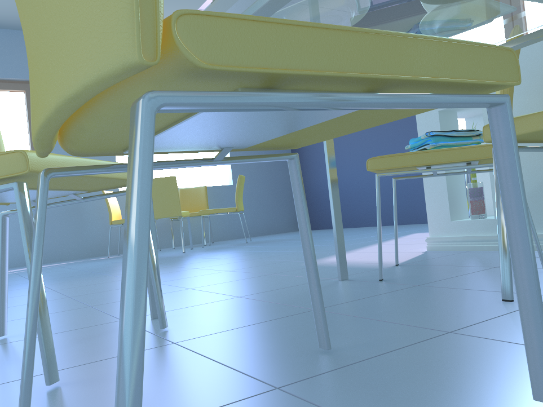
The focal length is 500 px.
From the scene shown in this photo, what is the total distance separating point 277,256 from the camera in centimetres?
290

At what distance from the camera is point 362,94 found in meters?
0.40

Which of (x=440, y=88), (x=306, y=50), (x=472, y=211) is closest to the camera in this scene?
(x=306, y=50)

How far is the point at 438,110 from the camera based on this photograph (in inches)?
86.9

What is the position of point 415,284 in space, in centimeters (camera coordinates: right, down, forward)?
(40, 23, 139)

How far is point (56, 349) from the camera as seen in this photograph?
106 cm

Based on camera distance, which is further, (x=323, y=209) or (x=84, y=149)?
(x=323, y=209)

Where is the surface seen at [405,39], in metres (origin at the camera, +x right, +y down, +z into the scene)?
(0.12, -0.14, 0.43)

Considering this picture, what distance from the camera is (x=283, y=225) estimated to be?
693 centimetres

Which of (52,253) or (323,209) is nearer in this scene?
(52,253)

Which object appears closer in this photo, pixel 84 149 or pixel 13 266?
pixel 84 149

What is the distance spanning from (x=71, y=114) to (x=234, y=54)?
18 centimetres

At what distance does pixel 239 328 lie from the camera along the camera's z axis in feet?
3.52

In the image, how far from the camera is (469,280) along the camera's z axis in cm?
136

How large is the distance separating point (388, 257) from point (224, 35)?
198 cm

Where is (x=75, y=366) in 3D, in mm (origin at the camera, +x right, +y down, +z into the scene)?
(-354, 294, 905)

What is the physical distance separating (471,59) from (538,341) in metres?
0.30

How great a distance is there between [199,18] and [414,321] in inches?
31.3

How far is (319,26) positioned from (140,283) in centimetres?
23

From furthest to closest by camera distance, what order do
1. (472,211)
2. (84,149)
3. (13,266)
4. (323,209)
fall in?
(323,209), (13,266), (472,211), (84,149)

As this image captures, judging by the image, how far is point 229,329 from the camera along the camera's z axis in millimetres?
1072

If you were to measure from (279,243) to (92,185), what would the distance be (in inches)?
129

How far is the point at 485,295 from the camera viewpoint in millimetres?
1134
